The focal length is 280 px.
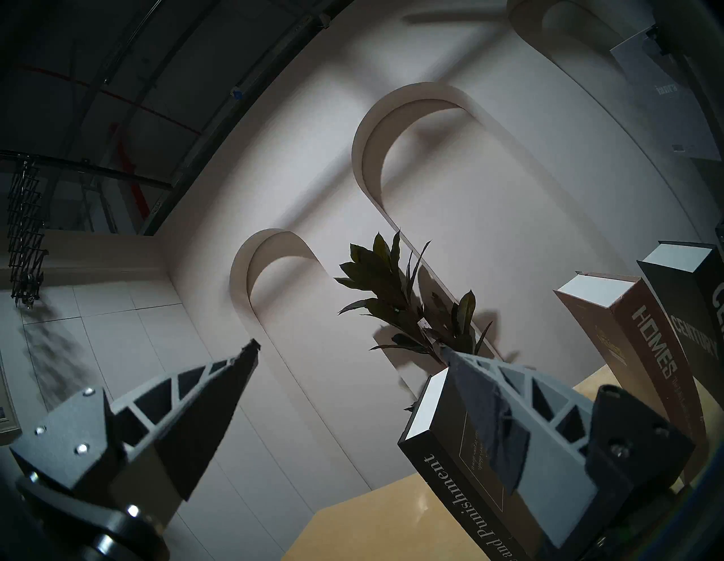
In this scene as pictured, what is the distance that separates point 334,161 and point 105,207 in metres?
3.58

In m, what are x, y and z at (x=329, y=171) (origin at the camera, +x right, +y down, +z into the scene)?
(-0.158, -0.672, 1.695)

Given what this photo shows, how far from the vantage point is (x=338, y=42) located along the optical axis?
5.443 feet

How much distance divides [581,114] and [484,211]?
0.73m

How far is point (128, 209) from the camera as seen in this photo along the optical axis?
2966 mm

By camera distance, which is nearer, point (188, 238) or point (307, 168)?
point (307, 168)

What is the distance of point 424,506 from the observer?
20.57 inches

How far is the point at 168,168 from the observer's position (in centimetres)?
373.8

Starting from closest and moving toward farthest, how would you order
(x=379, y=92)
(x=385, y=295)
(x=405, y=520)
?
(x=405, y=520), (x=385, y=295), (x=379, y=92)

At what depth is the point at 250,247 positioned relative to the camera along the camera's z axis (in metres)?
2.04

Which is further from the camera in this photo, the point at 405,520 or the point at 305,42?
the point at 305,42

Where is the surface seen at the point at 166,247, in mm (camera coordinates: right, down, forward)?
(-1674, -277, 2292)

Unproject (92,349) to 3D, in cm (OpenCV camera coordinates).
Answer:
(-157.4, 42.7, 137.5)

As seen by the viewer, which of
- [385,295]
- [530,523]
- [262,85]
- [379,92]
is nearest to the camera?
[530,523]

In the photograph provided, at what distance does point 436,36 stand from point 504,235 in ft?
4.16

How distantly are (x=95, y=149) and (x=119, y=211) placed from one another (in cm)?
89.0

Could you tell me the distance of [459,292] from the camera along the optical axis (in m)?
1.62

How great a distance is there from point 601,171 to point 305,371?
2191mm

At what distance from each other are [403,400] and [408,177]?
1429mm

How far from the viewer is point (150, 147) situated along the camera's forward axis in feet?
10.81

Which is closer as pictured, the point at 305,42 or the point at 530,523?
the point at 530,523

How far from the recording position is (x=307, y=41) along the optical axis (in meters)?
1.79

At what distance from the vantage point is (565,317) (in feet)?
4.59
